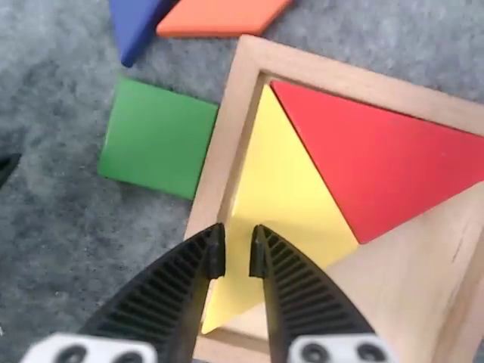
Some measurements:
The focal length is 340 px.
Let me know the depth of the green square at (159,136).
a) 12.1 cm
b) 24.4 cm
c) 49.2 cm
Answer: a)
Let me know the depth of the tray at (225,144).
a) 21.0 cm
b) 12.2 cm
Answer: b)
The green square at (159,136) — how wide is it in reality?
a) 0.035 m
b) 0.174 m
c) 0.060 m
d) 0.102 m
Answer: a)
